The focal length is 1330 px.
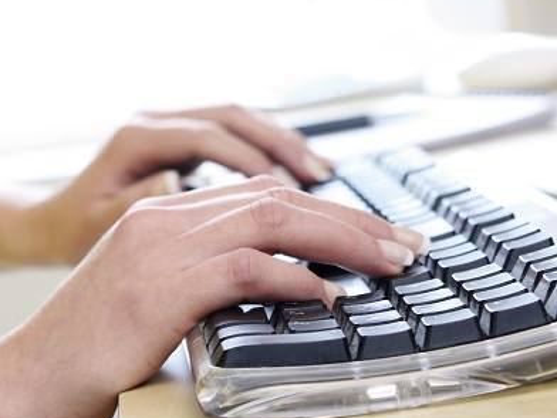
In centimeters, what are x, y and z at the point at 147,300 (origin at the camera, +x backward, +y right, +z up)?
(-52, -5, -4)

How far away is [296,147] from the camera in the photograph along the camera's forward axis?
85cm

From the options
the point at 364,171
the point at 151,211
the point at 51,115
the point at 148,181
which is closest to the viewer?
the point at 151,211

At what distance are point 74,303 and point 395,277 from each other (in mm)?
128

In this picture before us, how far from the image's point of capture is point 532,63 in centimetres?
124

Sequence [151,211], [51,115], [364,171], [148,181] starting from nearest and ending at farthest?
1. [151,211]
2. [364,171]
3. [148,181]
4. [51,115]

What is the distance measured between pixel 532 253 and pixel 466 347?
0.07m

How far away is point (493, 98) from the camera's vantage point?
1.18 m

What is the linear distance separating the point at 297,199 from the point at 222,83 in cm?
123

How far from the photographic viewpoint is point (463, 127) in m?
1.07

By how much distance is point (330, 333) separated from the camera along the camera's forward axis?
47cm

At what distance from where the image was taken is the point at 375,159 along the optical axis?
32.0 inches

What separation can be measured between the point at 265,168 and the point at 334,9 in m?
1.06

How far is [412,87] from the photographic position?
1414 millimetres

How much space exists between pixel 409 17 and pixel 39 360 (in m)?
1.36

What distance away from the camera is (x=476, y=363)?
18.1 inches

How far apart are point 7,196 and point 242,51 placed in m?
0.82

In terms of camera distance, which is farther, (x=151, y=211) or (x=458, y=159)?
(x=458, y=159)

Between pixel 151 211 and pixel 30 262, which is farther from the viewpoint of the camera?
pixel 30 262

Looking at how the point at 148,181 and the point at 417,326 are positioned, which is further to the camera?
the point at 148,181

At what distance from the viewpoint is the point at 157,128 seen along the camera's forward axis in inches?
36.3

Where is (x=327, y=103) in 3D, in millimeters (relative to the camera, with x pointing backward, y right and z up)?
(-1416, 51, 112)

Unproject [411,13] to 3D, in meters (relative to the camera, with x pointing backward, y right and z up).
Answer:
(-1.83, 0.18, 0.27)
